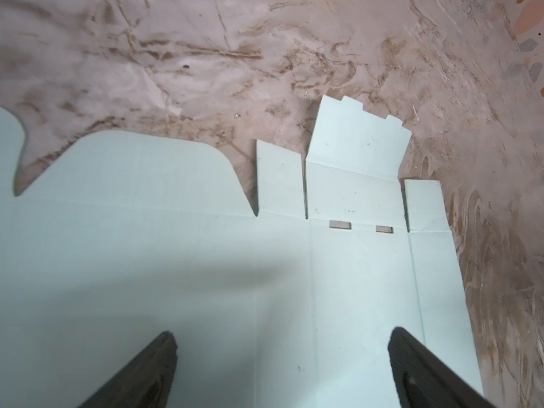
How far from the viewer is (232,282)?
12.4 centimetres

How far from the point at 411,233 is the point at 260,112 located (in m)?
0.157

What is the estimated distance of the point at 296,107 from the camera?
0.175 metres

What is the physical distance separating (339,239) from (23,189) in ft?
0.541

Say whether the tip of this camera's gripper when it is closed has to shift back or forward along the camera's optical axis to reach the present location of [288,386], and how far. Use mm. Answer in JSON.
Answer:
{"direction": "forward", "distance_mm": 30}

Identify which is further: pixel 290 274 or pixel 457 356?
pixel 457 356

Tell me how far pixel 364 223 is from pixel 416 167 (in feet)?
0.324

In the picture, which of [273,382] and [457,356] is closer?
[273,382]

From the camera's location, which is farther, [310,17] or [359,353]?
[310,17]

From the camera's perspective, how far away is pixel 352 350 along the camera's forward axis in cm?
14.3

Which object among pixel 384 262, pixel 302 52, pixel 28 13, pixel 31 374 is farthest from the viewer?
pixel 302 52

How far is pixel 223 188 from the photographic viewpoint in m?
0.135

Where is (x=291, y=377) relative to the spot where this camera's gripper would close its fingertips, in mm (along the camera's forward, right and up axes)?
(32, 8, -35)

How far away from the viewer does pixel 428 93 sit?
27.0 centimetres

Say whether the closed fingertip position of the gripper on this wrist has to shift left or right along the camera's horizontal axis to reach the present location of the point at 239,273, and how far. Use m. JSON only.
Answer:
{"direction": "left", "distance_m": 0.021}

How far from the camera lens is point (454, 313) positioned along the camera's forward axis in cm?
19.3

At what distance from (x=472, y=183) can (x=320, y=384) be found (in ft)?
0.904

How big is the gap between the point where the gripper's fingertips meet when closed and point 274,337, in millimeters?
36

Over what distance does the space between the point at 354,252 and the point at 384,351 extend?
0.066 meters

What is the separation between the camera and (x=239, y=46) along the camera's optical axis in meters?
0.167

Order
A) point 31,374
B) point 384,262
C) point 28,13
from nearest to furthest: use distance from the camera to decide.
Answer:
point 31,374 < point 28,13 < point 384,262

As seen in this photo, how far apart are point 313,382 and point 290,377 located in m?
0.016

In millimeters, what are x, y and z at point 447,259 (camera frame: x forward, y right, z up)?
(208, 166, -49)

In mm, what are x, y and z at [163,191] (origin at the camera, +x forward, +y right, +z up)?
(121, -56, 6)

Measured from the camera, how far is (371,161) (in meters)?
0.186

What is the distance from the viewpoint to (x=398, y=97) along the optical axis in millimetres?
240

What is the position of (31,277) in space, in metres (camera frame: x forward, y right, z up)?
(0.093, -0.095, -0.027)
